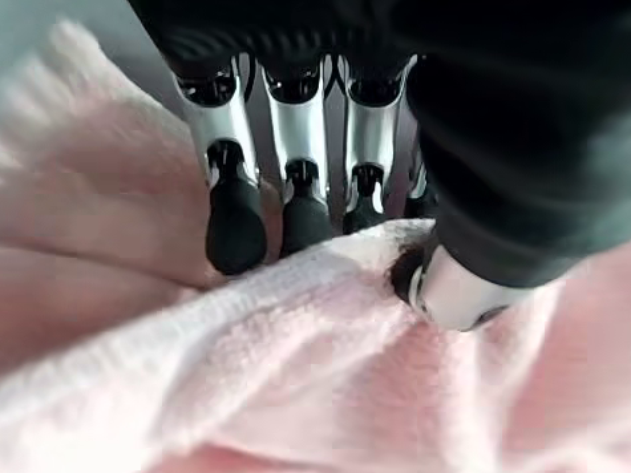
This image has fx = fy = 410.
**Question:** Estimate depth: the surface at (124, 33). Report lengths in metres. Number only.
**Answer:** 0.189

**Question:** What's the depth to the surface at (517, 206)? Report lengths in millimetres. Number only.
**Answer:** 63

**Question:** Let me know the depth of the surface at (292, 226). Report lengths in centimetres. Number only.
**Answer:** 14.0

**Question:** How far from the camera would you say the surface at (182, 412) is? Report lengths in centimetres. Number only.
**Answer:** 13.3

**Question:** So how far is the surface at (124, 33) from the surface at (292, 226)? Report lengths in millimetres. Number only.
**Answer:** 125

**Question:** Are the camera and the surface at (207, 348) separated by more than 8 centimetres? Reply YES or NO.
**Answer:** YES

